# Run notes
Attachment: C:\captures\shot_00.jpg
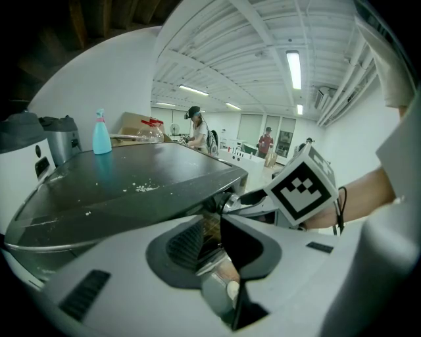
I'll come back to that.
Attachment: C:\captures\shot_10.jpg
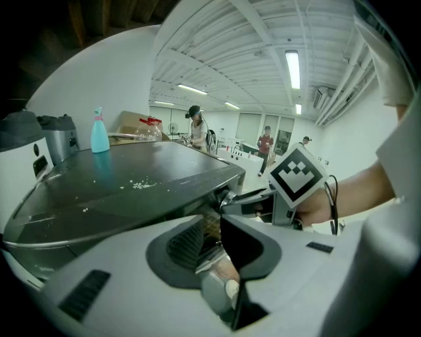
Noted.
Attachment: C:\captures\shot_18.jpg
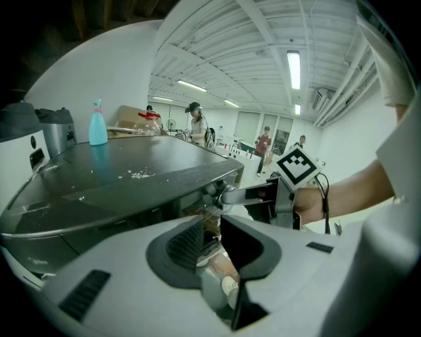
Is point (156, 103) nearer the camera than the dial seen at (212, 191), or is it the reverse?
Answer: The dial seen at (212, 191)
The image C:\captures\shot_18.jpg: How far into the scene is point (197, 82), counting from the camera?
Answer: Approximately 10.2 feet
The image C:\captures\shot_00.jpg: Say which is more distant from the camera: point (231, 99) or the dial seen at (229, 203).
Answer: Point (231, 99)
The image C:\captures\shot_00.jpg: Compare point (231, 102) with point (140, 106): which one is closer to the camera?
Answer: Point (140, 106)
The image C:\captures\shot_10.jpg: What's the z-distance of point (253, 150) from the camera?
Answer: Approximately 17.3 feet
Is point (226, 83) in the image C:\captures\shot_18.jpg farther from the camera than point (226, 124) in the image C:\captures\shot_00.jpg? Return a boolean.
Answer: False
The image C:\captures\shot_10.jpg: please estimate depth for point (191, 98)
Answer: Approximately 15.0 feet
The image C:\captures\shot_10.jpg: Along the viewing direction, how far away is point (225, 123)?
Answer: Approximately 18.3 feet
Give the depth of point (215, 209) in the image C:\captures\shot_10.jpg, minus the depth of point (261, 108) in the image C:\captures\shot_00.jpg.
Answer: -13.8 feet
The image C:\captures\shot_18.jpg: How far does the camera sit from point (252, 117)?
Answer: Approximately 16.9 feet
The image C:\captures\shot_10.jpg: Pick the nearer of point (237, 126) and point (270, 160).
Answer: Point (270, 160)
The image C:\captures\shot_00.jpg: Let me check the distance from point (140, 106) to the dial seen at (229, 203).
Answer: Approximately 5.4 feet
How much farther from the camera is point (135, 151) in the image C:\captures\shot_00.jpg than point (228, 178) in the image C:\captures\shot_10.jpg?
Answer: 0.4 feet
